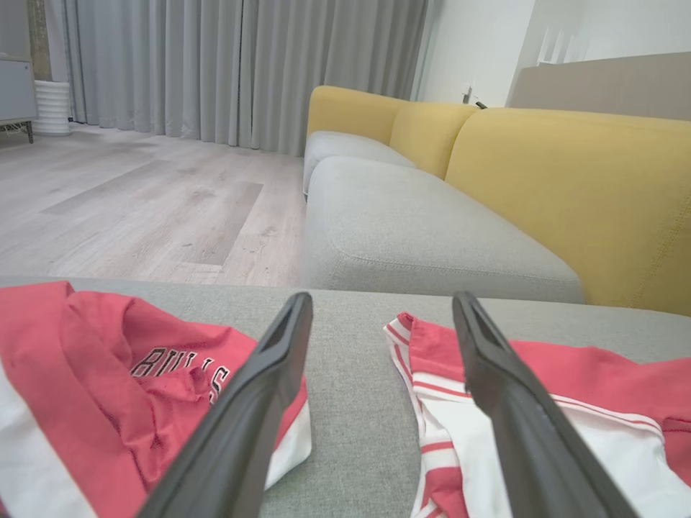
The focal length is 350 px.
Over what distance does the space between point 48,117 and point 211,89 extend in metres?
1.215

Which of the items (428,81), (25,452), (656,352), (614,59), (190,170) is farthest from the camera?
(428,81)

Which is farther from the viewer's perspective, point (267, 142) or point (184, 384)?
point (267, 142)

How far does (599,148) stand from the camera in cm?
75.7

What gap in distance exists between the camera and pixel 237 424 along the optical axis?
0.211ft

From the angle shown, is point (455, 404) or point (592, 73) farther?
point (592, 73)

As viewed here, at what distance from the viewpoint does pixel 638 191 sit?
0.634 meters

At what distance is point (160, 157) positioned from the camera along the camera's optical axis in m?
2.541

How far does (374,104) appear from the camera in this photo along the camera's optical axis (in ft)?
8.670

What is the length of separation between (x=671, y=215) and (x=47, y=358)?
0.846 meters

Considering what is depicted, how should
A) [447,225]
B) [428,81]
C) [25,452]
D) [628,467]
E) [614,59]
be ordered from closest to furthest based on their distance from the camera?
[25,452]
[628,467]
[447,225]
[614,59]
[428,81]

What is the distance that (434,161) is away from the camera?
1704 mm

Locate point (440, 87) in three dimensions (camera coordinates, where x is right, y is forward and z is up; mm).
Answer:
(711, 2619, 1288)

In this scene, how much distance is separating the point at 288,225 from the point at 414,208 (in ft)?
3.020

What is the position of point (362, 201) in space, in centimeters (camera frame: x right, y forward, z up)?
(4.2, 83.4, 13.4)

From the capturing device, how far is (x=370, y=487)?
0.596 feet

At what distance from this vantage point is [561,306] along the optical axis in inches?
17.56

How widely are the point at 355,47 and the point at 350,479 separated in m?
3.634

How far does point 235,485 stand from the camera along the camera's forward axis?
5.6 centimetres

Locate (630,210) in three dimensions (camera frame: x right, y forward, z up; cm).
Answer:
(57.0, 64.6, 9.9)

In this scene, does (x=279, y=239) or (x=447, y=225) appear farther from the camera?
(x=279, y=239)

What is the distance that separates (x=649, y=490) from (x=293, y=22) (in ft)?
12.069

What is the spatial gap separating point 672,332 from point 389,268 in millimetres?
419
